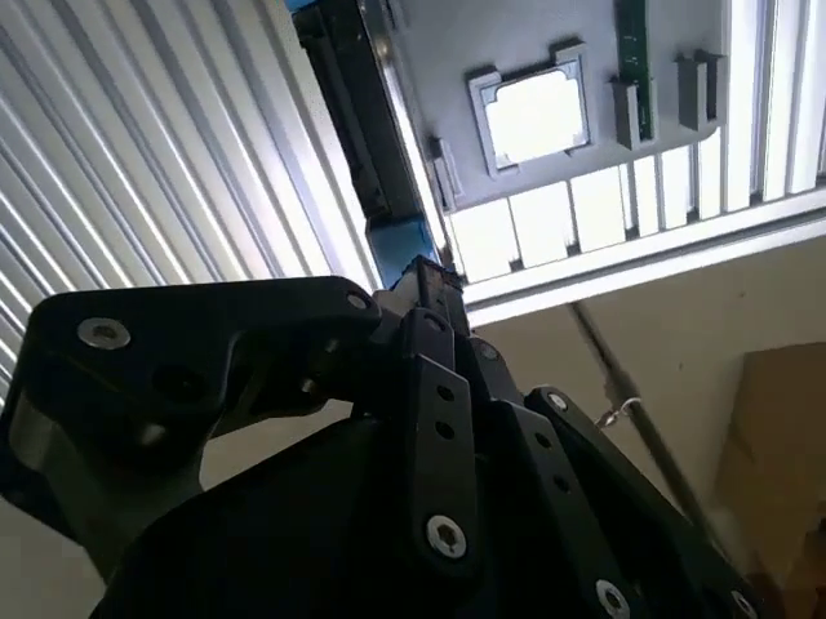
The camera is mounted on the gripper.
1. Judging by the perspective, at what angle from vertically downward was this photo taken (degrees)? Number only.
32
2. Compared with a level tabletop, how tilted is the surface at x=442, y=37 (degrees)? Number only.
2
